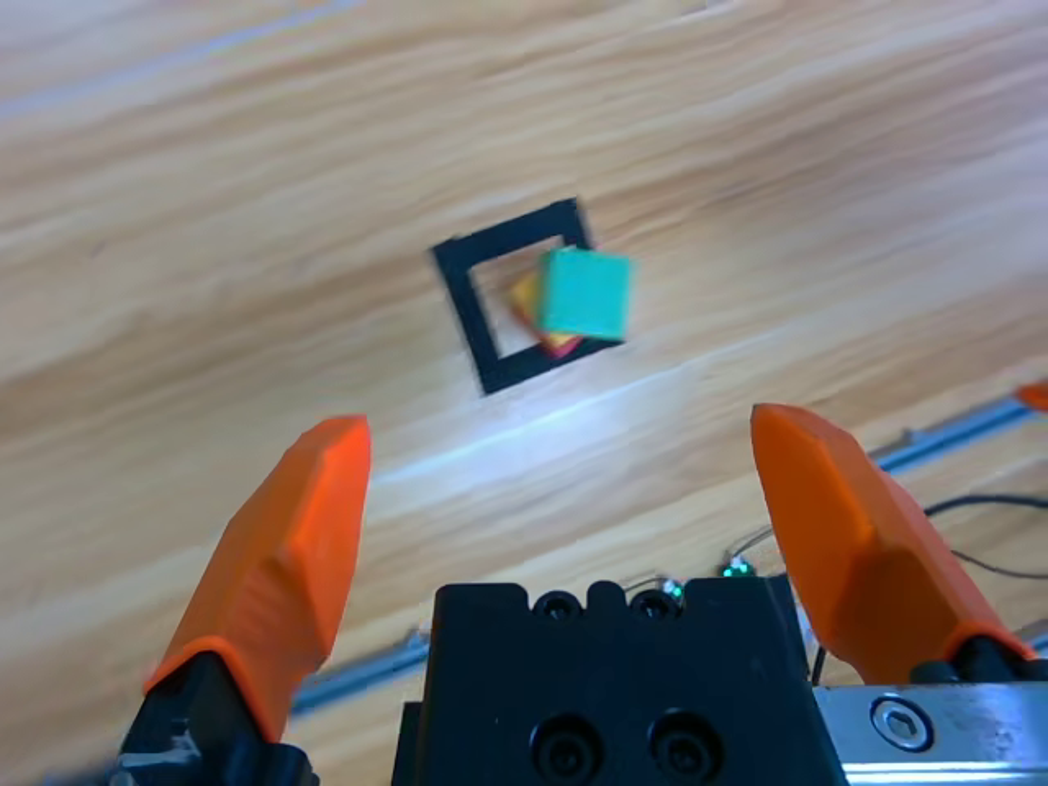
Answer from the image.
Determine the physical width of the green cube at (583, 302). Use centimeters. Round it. 4 centimeters
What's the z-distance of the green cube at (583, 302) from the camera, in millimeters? 313 millimeters
